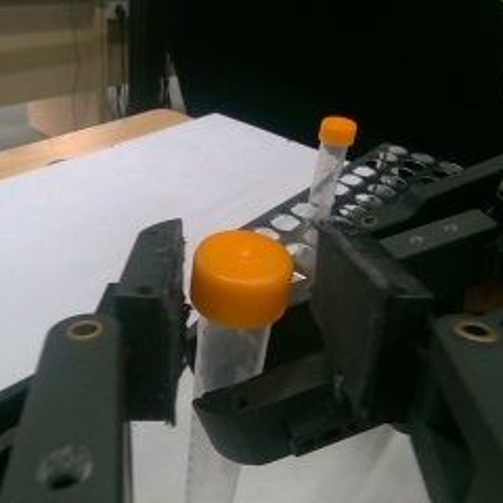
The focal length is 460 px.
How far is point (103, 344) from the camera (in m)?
0.067
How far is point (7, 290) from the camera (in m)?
0.314
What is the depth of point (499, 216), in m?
0.132
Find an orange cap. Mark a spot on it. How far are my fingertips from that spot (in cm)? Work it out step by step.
Where the fingertips would meet: pixel (243, 259), depth ~ 11.2 cm
Orange cap: pixel (242, 273), depth ~ 9.0 cm
Forward = object depth - fingertip depth = 9.0 - 11.2 = -2.2 cm
Right of the fingertips ~ -0.2 cm
Down from the fingertips ~ 0.2 cm
Total distance = sqrt(forward**2 + right**2 + down**2) = sqrt((-2.2)**2 + (-0.2)**2 + 0.2**2) = 2.2 cm
